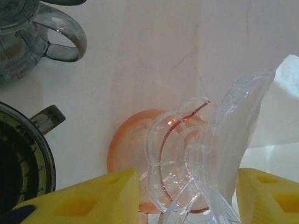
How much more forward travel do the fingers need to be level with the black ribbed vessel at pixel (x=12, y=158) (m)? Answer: 0.054 metres.
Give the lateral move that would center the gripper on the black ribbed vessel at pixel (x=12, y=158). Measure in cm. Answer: Left: 11.7 centimetres.
